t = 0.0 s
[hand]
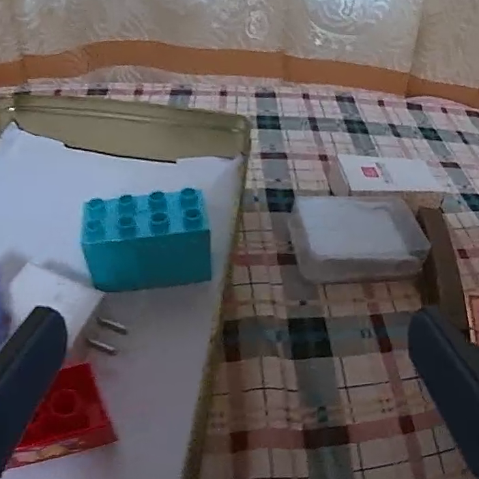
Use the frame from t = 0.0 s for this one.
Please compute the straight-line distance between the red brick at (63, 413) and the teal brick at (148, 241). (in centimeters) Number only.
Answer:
9
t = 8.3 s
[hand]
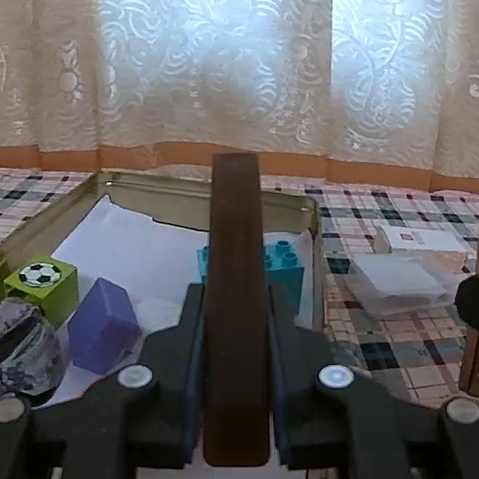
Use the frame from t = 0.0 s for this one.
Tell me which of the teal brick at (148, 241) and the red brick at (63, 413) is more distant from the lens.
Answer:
teal brick
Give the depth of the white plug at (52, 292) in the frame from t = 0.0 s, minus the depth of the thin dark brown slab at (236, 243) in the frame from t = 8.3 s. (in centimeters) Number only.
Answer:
6
